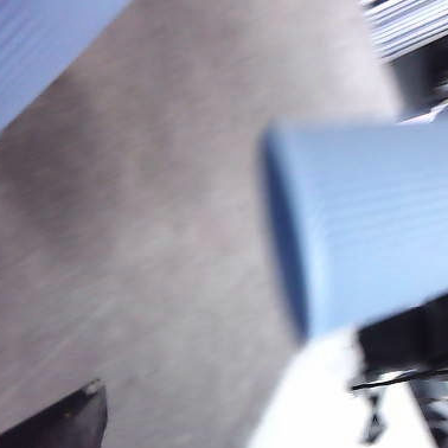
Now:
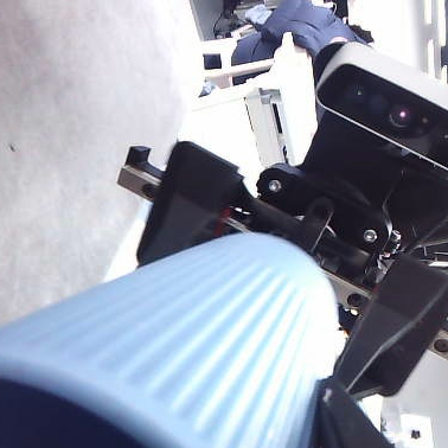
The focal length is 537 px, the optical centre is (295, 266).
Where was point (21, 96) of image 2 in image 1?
[247, 167]
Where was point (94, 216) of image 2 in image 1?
hidden
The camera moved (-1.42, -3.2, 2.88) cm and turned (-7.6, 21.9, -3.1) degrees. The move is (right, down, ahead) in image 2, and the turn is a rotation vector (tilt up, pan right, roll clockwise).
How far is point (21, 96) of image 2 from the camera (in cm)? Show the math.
Same point in image 1: (247, 167)
Lens distortion: small
Corrected for the turn = (247, 167) rotated by (7.6, -21.9, 3.1) degrees = (24, 64)
Disparity in y = 64 − 96 = -32 px
Pixels from centre = 64 − 266 = -202 px
Depth = (focal length × move down − pixels from centre × move ahead) / disparity = (537 × (-3.2) − (-202) × 2.88) / (-32) = (-1718.4 − (-581.76)) / (-32) = -1136.64 / (-32) = 35.5 cm
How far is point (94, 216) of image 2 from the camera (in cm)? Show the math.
Same point in image 1: hidden, so can't triangulate
Depth ≈ 42.3 cm
